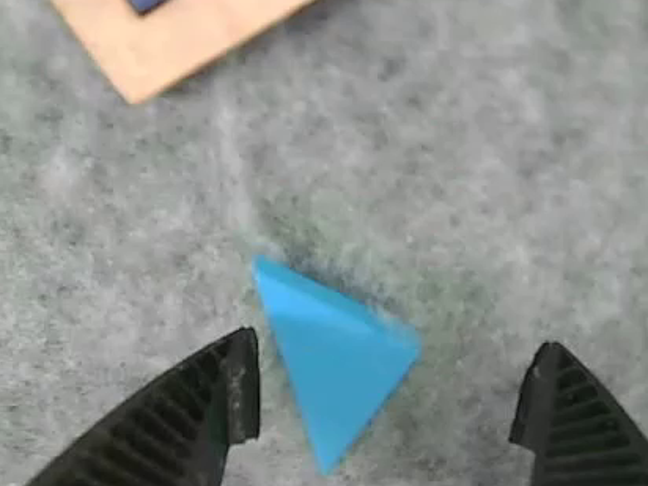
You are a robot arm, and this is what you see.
Tell me by how much the spot at pixel x=103, y=370 is farther from the camera than the spot at pixel x=356, y=132. I need it in centimetres. Leave out the unit.
=> 2.6
Kindly provide the distance between the spot at pixel x=103, y=370 and the spot at pixel x=206, y=87. I need it in centimetres. Leave out the unit.
=> 6.6
Any idea how far the spot at pixel x=268, y=397 is from the spot at pixel x=29, y=52 in centimetres? Leave out the unit.
=> 8.1
Find the depth of the spot at pixel x=161, y=158. I need it in centimetres. Leave out the unit.
=> 12.4
Is the spot at pixel x=268, y=397 at a shallower depth than the spot at pixel x=206, y=87? Write 1 for yes and 0 for no.
=> 0
How far is the spot at pixel x=198, y=172 from where the picture was taken in centimetres? Leave out the unit.
=> 12.5
Find the distance between the spot at pixel x=198, y=172 and the spot at pixel x=356, y=132. I need it in centimetres. Leave out the unit.
=> 2.9
What depth does the camera see the spot at pixel x=29, y=52 at in centimetres? Leave out the unit.
=> 11.5
